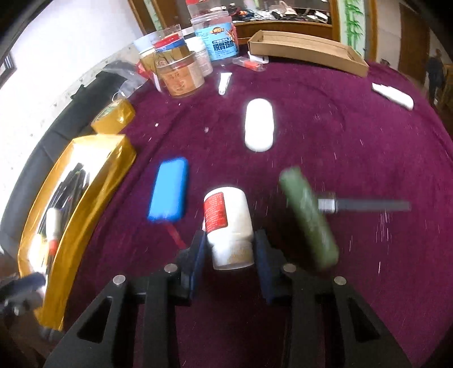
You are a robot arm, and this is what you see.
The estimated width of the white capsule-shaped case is 35 millimetres.
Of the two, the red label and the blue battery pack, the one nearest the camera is the red label.
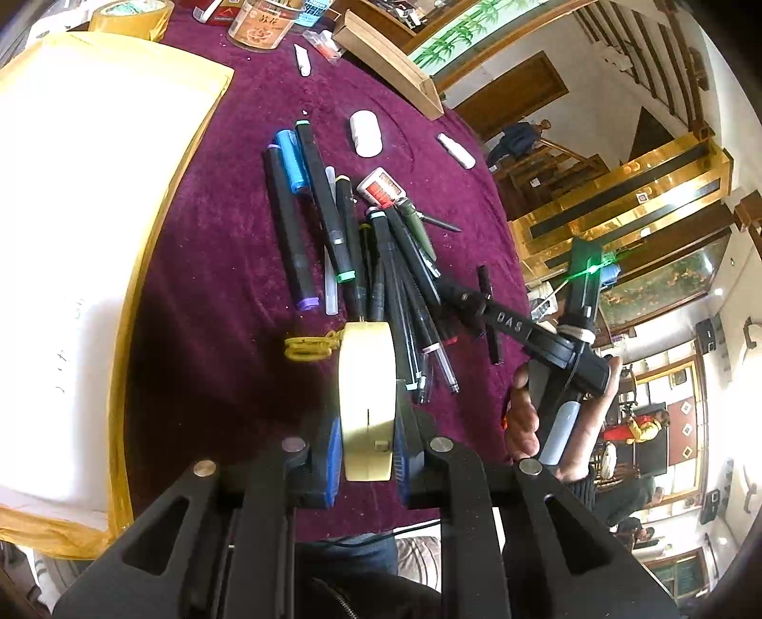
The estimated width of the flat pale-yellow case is 20 millimetres.
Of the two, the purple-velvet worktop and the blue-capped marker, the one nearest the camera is the purple-velvet worktop.
